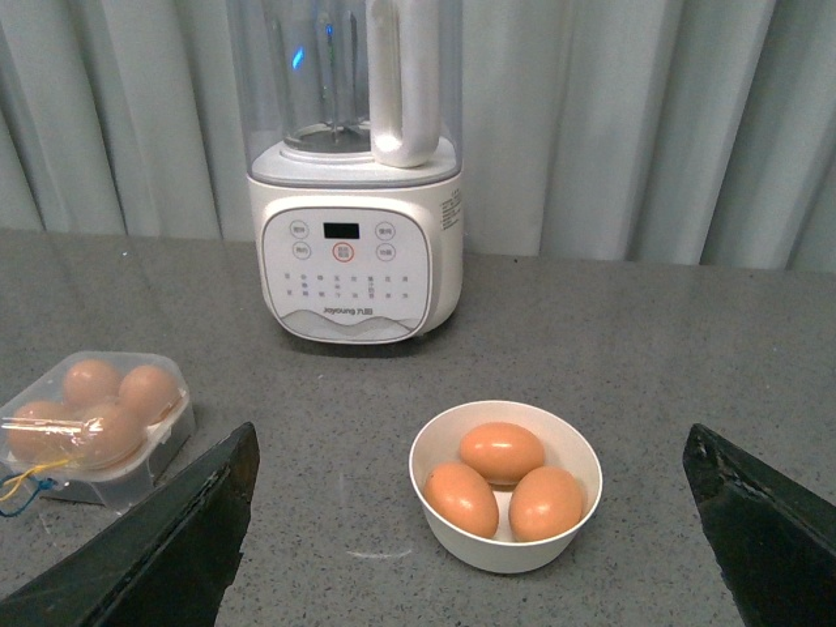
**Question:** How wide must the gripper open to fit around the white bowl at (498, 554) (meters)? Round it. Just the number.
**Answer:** 0.12

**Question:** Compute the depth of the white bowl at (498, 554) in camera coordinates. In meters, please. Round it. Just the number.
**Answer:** 0.29

